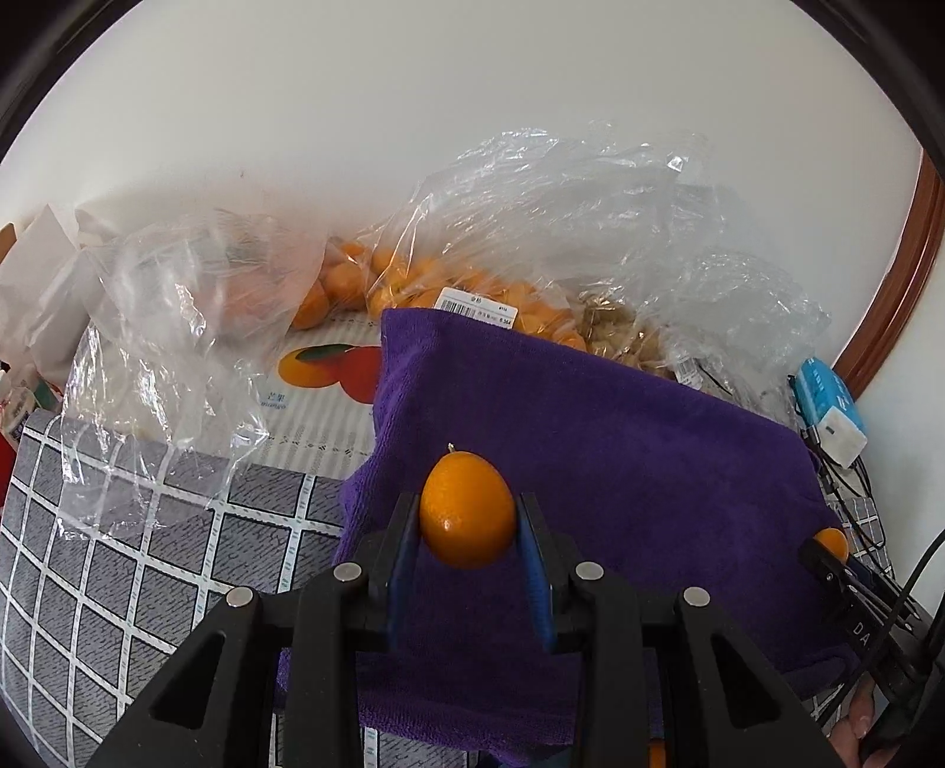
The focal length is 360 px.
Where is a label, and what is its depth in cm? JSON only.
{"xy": [458, 302], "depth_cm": 24.3}
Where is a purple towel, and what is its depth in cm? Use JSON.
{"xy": [674, 486], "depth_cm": 20.5}
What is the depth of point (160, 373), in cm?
15.5
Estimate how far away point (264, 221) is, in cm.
22.4
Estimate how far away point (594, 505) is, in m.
0.186
